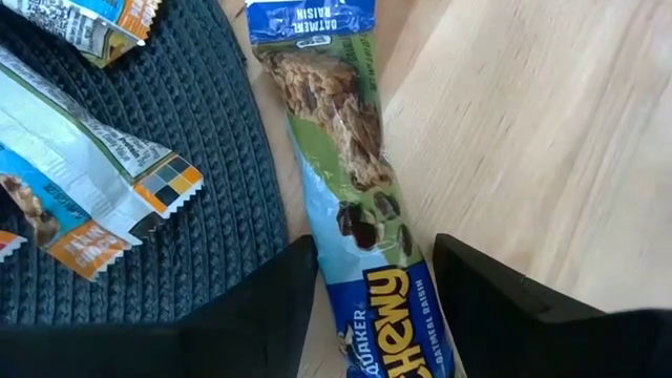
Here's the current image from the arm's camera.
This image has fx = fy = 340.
Give me the depth of the spot at pixel (355, 139). I need it in centimetres. Spell it out.
Answer: nine centimetres
Where along the depth axis is the spot at pixel (369, 295), counting from the camera (centimetres)? Spell it out.
Answer: nine centimetres
Say how far the spot at pixel (394, 271) is from the spot at pixel (369, 295). I need it in centimetres. Spell it out.
Answer: one centimetre
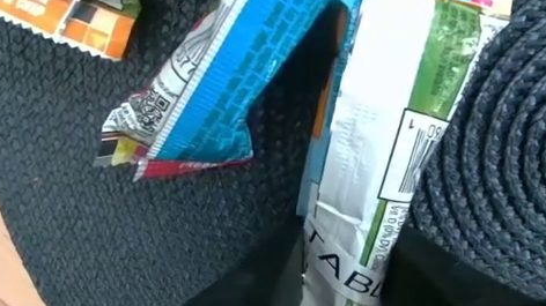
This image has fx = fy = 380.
Give me the depth of the spot at pixel (223, 90). I need it in centimetres. Spell it out.
Answer: nine centimetres
Where along the depth axis is the spot at pixel (479, 15), counting from the camera (centimetres)? Spell it out.
Answer: seven centimetres
Say how far the spot at pixel (223, 90) is from the spot at pixel (285, 92). I need it in centimetres. Spell it out.
Answer: two centimetres
